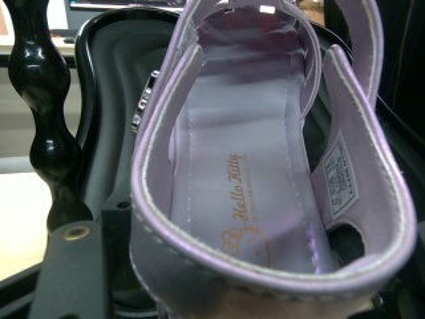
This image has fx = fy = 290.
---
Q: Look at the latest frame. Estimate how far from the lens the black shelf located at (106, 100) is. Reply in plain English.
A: The black shelf located at (106, 100) is at a depth of 22.4cm.
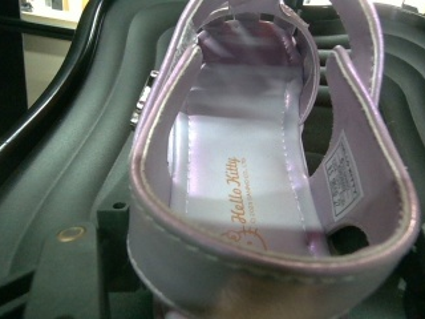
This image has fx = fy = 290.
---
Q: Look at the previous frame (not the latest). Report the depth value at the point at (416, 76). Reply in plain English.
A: The distance between the lens and the point at (416, 76) is 67.4cm.
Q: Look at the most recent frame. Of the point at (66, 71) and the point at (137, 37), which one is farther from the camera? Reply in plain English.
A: Of the two, the point at (137, 37) and the point at (66, 71), the farther is the point at (137, 37).
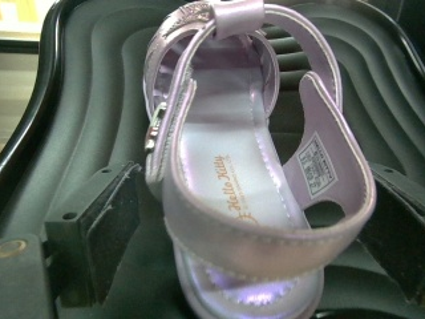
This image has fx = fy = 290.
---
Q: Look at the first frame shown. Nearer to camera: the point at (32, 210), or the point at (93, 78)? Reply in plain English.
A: Between the point at (32, 210) and the point at (93, 78), the one that comes first in depth is the point at (93, 78).
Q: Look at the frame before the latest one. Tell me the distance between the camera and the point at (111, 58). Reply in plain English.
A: The camera is separated from the point at (111, 58) by 17.6cm.
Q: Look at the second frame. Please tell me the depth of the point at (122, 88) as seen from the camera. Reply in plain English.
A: The point at (122, 88) lies at roughly 16.5cm from the camera.
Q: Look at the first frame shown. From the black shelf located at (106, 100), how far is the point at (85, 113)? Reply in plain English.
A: As the crow flies, the black shelf located at (106, 100) to the point at (85, 113) is 2.7cm.
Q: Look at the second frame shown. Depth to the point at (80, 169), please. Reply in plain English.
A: Measured from the camera, the point at (80, 169) is 13.0cm away.
